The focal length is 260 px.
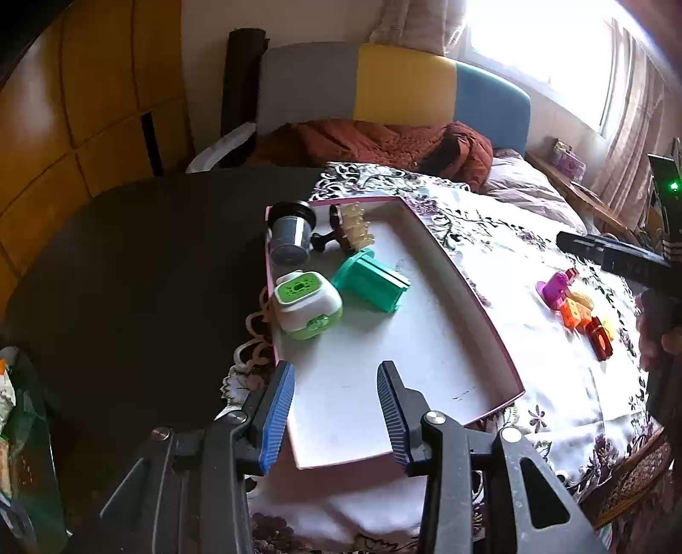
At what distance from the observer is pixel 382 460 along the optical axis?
165mm

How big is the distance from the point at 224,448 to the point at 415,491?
162 millimetres

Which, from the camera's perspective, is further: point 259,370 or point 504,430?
point 259,370

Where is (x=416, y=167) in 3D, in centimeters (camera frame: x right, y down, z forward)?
(21.8, -35.1, 62.4)

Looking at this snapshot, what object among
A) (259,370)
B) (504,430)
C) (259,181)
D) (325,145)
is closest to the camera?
(504,430)

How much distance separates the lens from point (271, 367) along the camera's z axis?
0.21 meters

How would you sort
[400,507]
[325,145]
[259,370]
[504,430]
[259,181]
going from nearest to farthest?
[504,430] → [400,507] → [259,370] → [259,181] → [325,145]

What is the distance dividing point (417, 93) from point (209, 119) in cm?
102.3

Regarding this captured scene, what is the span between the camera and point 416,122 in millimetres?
777

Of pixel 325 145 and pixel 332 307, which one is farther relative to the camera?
pixel 325 145

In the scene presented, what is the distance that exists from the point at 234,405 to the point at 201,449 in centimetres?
13.4

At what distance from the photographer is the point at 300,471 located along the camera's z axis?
0.16 meters

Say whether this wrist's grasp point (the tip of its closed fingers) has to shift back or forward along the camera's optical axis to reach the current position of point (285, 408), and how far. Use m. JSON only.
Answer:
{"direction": "back", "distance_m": 0.037}

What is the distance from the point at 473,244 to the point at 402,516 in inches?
13.57

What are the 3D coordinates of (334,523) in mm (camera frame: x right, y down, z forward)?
(0, 159, 134)

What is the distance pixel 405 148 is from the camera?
65.3cm

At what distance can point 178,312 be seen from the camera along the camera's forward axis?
0.796 ft

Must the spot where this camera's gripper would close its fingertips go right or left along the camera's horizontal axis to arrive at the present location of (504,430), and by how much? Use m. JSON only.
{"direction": "right", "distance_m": 0.054}

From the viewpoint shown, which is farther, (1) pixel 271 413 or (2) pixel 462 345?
(2) pixel 462 345

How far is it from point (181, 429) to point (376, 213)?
34.4cm

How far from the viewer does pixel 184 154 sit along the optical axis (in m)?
1.05

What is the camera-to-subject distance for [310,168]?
46.4 centimetres

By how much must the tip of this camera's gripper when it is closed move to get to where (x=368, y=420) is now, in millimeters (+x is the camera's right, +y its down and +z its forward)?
(26, 59, 53)

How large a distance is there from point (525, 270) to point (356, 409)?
331 millimetres

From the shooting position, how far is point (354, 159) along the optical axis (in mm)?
608

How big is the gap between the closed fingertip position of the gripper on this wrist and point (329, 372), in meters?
0.08

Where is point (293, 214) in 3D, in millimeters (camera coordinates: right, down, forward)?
(-46, -90, 274)
